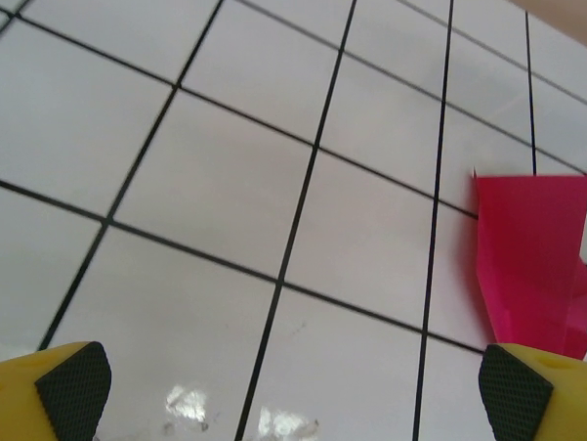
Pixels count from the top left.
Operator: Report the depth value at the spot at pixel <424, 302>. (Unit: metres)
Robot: 0.252 m.
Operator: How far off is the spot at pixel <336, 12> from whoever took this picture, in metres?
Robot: 0.327 m.
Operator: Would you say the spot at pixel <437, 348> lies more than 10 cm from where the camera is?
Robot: Yes.
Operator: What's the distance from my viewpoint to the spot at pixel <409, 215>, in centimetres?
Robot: 27.5 cm.
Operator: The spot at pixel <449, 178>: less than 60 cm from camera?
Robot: Yes.
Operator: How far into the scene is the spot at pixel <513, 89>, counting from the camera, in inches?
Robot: 14.8 in.
